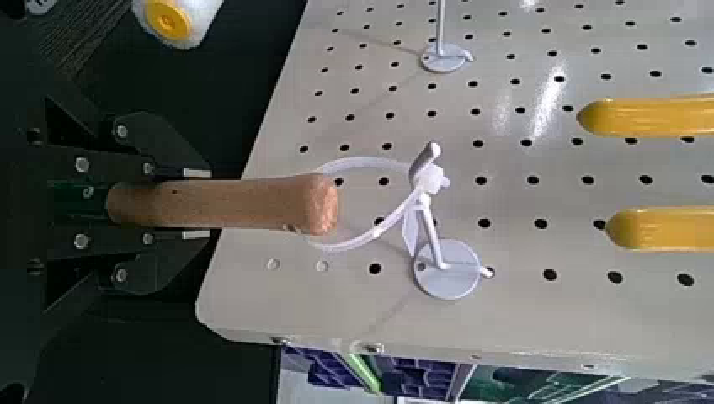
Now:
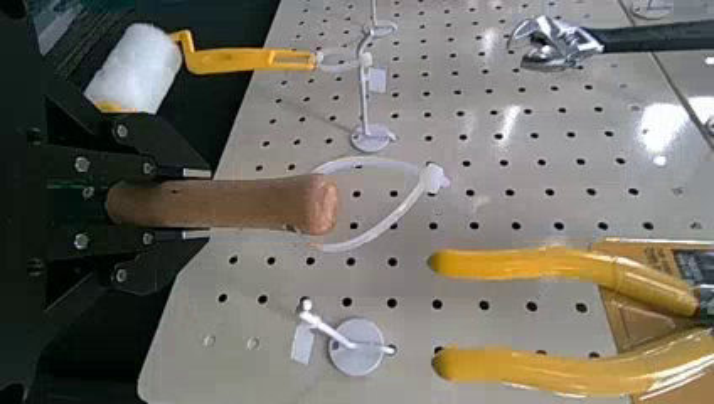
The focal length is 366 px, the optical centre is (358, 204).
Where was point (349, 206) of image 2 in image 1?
[423, 126]
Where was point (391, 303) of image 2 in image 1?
[483, 223]
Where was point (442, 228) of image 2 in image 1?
[537, 145]
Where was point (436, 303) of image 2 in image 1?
[540, 223]
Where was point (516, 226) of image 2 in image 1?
[629, 142]
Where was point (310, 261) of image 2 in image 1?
[383, 182]
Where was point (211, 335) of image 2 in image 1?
[274, 259]
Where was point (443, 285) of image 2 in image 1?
[546, 203]
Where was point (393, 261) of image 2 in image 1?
[481, 180]
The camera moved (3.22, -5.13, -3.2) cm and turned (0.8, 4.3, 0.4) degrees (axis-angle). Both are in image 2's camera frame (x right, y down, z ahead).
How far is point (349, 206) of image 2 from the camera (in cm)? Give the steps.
Match in image 1: (423, 126)
Lens distortion: small
With the camera's turn undone = (423, 126) rotated by (-0.8, -4.3, -0.4) degrees = (394, 132)
Disparity in y = 132 - 206 = -74 px
Pixels from centre = 132 - 204 = -72 px
Depth = (focal length × move down - pixels from centre × move ahead) / disparity = (366 × (-5.13) - (-72) × (-3.2)) / (-74) = (-1877.58 - 230.4) / (-74) = -2107.98 / (-74) = 28.5 cm
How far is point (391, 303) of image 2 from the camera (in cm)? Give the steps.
Match in image 1: (483, 223)
Lens distortion: small
With the camera's turn undone = (483, 223) rotated by (-0.8, -4.3, -0.4) degrees = (453, 227)
Disparity in y = 227 - 303 = -76 px
Pixels from centre = 227 - 204 = 23 px
Depth = (focal length × move down - pixels from centre × move ahead) / disparity = (366 × (-5.13) - 23 × (-3.2)) / (-76) = (-1877.58 - (-73.6)) / (-76) = -1803.98 / (-76) = 23.7 cm
